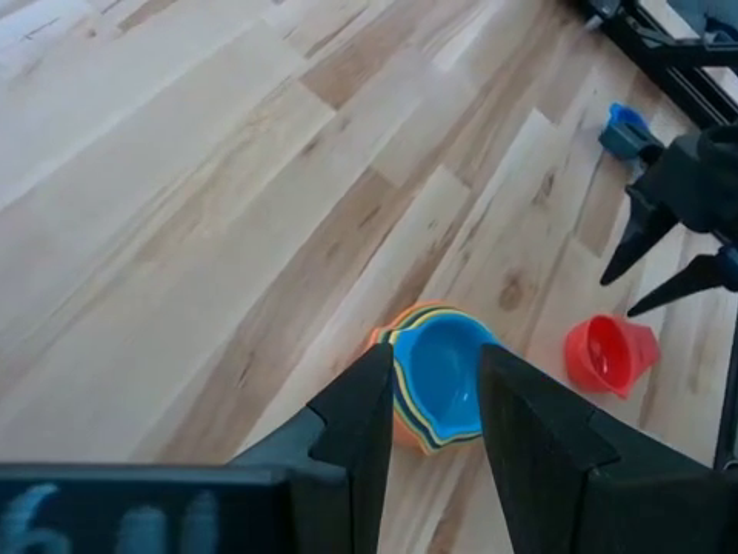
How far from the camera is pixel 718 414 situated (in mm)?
451

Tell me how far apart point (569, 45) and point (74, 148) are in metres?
0.508

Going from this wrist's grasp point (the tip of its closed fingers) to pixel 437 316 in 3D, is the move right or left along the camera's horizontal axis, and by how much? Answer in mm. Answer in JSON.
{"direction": "right", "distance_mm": 24}

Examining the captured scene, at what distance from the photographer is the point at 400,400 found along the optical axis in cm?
26.8

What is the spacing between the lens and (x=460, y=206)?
1.336ft

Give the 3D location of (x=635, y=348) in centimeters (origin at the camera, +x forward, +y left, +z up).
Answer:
(39.9, -22.2, -5.9)

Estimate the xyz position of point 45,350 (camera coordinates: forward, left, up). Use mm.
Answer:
(263, 166, -38)

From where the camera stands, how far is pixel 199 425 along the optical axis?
27.9 cm

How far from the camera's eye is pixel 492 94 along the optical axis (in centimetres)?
46.9

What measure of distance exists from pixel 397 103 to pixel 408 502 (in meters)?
0.305

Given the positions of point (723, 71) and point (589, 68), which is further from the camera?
point (723, 71)

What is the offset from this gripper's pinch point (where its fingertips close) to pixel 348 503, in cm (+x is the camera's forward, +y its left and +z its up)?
(-5.3, 1.9, -0.6)

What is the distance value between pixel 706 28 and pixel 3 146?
83.9 cm

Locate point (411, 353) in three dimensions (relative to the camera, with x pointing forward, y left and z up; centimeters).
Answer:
(27.4, -2.4, -4.2)

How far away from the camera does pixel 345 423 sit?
0.226ft

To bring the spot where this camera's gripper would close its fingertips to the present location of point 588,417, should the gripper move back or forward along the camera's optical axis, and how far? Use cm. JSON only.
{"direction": "back", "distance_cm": 3.9}

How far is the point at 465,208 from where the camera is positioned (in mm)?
409

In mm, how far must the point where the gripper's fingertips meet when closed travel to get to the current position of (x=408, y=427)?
173

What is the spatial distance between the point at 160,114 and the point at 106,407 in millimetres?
184

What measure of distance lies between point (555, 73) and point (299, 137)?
31.8 cm

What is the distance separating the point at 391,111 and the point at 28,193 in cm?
25.8

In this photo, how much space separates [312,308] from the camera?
1.075 ft

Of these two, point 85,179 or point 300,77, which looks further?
point 300,77

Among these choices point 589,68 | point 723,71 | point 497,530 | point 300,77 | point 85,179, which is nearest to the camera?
point 85,179

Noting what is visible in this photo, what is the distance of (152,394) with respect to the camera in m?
0.275

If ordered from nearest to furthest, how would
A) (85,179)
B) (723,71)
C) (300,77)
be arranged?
(85,179) → (300,77) → (723,71)

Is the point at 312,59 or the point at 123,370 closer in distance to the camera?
the point at 123,370
